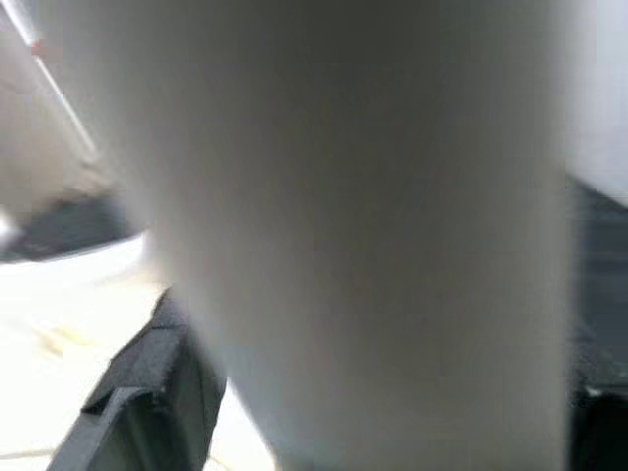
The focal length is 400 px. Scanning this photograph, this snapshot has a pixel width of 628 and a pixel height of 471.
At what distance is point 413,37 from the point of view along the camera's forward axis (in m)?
0.037

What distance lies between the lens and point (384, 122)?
0.039 m

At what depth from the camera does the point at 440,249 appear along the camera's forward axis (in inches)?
1.75

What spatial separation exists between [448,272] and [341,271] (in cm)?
1.2

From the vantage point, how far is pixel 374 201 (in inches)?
1.66

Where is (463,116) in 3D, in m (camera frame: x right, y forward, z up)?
(0.014, 0.039, 0.011)

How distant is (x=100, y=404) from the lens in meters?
0.058

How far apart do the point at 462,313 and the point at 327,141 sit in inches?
1.06

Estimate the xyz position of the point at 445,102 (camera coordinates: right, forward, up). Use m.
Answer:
(0.013, 0.038, 0.012)

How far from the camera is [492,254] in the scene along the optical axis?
46 millimetres

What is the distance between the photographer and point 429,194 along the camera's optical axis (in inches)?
1.64

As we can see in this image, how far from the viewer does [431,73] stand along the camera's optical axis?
0.123 ft

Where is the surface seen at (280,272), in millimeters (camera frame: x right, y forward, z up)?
(-4, 48, -5)

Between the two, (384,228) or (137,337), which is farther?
(137,337)

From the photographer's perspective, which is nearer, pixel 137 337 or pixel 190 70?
pixel 190 70

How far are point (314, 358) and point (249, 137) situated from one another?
31 mm

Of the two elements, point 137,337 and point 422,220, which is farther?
point 137,337

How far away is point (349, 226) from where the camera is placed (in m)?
0.043

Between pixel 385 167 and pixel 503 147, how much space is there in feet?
0.041
